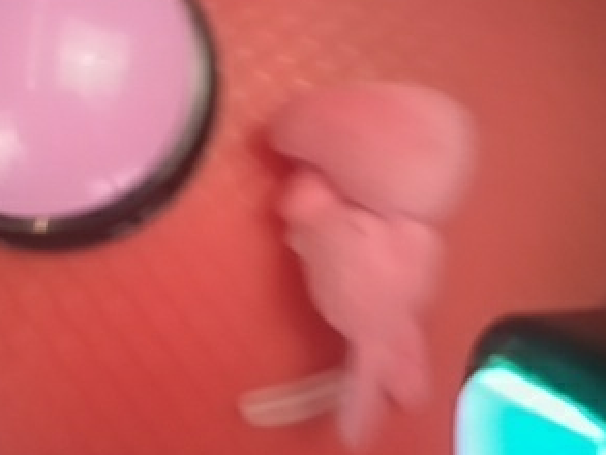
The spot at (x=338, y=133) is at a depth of 0.166m.
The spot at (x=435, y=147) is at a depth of 0.164m.
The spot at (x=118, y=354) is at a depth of 0.186m.
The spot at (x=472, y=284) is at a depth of 0.208m.
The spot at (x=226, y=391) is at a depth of 0.193m.
